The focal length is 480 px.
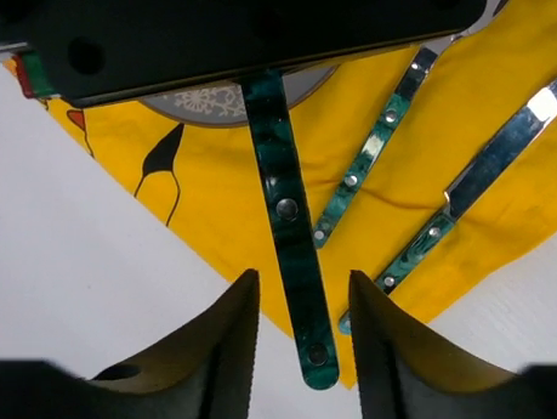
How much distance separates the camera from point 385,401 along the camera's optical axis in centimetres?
8.9

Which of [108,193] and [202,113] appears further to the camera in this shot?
[108,193]

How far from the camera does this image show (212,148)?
1.051ft

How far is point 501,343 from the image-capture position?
293mm

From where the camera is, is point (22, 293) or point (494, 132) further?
point (22, 293)

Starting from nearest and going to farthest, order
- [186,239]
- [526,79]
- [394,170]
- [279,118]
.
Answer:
[279,118], [526,79], [394,170], [186,239]

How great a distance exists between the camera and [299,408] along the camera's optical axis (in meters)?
0.386

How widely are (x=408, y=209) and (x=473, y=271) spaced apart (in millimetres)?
54

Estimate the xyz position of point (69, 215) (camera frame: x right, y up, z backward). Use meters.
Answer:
(-0.177, -0.005, -0.417)

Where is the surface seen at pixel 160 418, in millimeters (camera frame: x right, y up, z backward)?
(-14, -24, -55)

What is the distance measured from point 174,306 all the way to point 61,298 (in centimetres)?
13.4

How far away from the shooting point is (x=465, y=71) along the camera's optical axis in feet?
0.801

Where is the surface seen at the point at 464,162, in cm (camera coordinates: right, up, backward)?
(10.4, 2.7, -26.0)

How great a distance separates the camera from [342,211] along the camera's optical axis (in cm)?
29.9

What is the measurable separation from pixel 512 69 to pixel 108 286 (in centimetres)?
35.9

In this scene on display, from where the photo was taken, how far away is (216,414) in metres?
0.086

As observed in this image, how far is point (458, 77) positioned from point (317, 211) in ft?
0.389

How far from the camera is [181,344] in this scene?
89 millimetres

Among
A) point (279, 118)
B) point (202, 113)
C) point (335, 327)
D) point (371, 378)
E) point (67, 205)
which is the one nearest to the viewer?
point (371, 378)

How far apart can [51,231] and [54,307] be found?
0.088m

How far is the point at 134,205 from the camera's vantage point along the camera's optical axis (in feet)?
1.251

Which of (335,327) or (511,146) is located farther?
(335,327)

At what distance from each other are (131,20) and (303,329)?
0.090 metres
